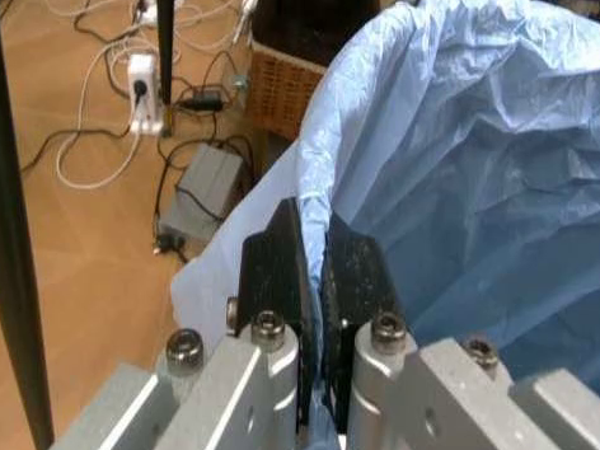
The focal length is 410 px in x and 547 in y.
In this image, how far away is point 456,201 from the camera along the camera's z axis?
0.667 ft

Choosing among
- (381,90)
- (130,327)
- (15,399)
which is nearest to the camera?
(381,90)

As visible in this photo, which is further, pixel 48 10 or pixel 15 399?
pixel 48 10

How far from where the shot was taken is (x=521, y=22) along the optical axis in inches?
6.06

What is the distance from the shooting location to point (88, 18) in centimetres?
142.8

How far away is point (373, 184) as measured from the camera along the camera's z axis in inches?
7.07

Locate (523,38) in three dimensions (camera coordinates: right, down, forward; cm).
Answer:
(8.1, -5.1, 15.5)

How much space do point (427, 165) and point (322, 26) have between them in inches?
44.39

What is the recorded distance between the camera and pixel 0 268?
38.5 cm

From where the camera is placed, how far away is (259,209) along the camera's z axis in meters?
0.15

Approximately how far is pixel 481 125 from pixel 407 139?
0.108ft

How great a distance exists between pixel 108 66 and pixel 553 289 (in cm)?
137.6

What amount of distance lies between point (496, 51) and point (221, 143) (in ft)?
3.46

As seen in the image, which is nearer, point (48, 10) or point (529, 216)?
point (529, 216)

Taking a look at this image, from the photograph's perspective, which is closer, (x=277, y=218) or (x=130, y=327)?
(x=277, y=218)

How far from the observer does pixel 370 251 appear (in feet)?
0.34

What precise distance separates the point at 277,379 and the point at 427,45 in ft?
0.34

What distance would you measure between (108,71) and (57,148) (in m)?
0.30

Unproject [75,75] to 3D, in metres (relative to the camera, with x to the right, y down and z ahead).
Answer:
(-0.711, -0.354, 1.241)

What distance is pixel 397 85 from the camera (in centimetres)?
14.9

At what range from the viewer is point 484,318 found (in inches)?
9.24

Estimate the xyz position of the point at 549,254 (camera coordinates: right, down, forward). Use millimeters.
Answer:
(123, 11, 212)

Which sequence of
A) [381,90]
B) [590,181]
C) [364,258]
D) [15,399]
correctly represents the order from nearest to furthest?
[364,258] < [381,90] < [590,181] < [15,399]
